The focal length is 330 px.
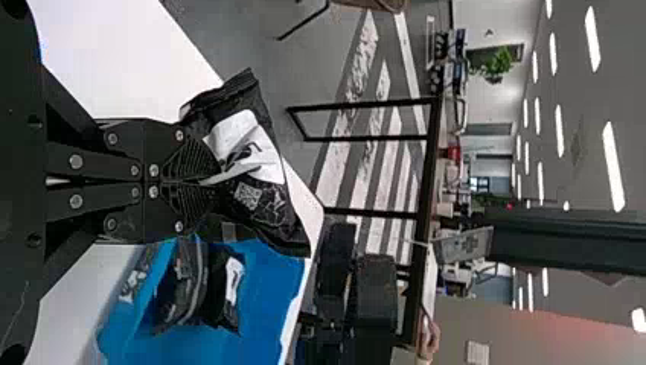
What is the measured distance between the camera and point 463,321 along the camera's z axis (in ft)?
7.650

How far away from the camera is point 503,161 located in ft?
24.790

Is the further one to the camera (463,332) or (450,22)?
(450,22)

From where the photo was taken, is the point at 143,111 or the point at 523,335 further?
the point at 523,335

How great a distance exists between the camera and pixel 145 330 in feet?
1.417

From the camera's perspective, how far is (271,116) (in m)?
2.039

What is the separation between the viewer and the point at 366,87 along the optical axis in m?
3.621

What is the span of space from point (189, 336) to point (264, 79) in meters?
1.684

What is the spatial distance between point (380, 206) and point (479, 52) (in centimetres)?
646.6

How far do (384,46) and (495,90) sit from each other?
539.4cm

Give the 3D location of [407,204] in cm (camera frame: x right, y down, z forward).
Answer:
(146.8, 40.7, 575.9)

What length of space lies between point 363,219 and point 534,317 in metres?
1.871

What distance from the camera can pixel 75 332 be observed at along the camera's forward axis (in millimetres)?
345

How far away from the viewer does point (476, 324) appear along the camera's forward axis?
7.520 ft

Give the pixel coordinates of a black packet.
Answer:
[271,204]

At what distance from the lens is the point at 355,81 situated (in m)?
3.293

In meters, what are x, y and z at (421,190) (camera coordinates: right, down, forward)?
(0.450, 0.044, 1.518)

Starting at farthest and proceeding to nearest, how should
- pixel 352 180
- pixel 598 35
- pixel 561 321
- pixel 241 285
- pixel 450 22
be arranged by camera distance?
1. pixel 450 22
2. pixel 598 35
3. pixel 352 180
4. pixel 561 321
5. pixel 241 285
